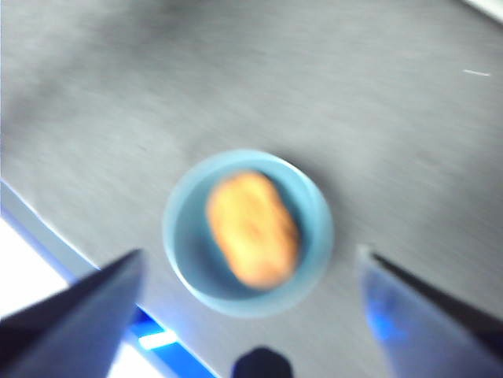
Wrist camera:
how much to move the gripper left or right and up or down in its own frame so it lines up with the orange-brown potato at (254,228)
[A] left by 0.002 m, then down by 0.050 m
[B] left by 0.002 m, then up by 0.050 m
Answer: A
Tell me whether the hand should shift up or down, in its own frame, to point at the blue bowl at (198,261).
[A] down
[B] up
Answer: A
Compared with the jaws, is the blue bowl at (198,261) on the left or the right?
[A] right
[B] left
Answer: B
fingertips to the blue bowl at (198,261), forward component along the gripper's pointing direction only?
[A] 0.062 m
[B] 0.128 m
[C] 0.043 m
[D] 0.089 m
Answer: B
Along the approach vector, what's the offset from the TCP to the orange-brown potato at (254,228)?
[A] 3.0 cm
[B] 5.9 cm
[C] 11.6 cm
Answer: C
